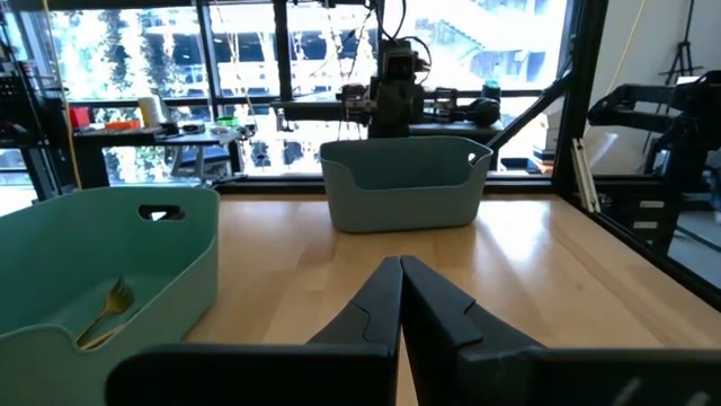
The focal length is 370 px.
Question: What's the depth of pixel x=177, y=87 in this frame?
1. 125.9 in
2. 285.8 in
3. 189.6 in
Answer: 1

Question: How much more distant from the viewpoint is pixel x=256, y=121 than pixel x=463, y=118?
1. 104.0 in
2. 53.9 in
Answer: 2

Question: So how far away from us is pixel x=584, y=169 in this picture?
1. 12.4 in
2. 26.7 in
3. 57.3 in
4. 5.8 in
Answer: 2

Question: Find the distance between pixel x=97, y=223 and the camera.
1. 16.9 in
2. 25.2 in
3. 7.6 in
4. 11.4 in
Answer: 1

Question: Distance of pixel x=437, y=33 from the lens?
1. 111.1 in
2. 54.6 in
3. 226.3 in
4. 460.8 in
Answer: 1

